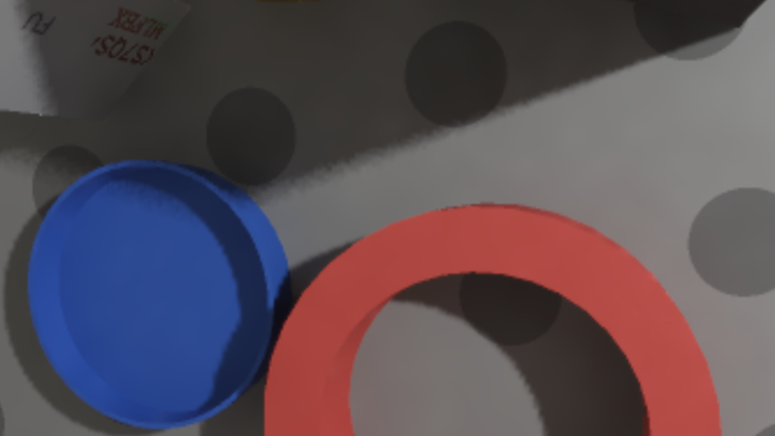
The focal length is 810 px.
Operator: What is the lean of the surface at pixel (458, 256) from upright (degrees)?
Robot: 90
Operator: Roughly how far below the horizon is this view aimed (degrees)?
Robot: 76
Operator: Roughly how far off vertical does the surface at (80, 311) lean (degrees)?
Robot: 90
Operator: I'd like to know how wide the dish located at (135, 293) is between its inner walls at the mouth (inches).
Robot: 3
